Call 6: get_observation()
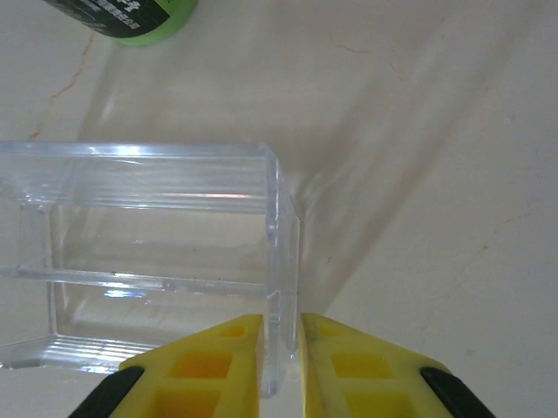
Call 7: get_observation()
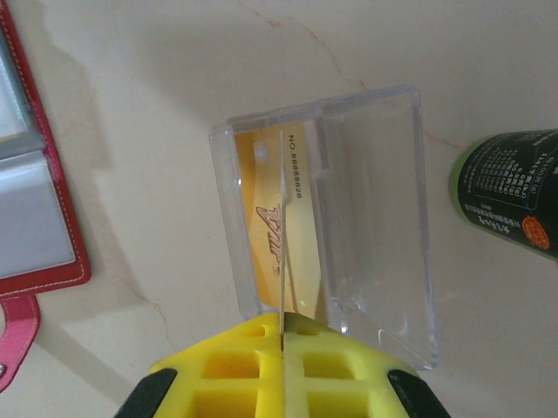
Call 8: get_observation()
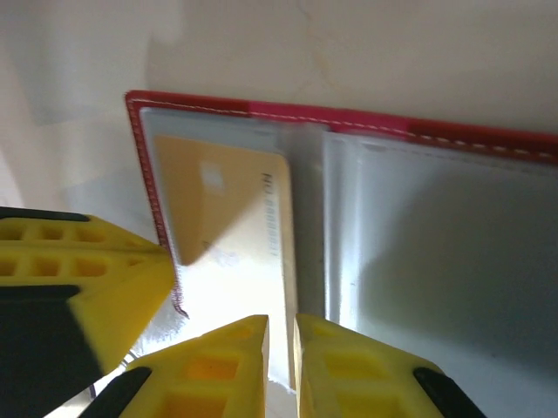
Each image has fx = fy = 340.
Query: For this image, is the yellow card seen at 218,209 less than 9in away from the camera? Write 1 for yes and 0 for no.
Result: 1
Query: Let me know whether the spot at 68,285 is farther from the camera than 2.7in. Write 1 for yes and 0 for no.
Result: 1
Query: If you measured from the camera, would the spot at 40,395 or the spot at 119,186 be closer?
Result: The spot at 40,395.
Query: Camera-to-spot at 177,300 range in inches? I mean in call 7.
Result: ~7.6in.
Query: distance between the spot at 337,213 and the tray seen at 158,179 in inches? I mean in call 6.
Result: ~2.7in.
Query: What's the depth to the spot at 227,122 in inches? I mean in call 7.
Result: ~6.7in.
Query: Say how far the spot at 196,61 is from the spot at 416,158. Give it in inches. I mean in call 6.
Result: ~3.4in.
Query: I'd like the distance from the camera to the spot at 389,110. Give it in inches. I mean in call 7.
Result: ~6.5in.
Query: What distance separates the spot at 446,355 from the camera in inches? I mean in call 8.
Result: ~3.1in.
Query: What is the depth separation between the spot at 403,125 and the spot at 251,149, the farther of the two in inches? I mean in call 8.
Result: ~0.8in.
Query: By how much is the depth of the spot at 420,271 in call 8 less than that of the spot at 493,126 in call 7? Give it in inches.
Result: 3.6in.
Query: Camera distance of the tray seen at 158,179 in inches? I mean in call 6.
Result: ~5.2in.
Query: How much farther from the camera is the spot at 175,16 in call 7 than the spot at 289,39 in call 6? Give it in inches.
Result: 1.8in.
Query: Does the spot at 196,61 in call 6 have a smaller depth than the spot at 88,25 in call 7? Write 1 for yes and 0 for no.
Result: 1
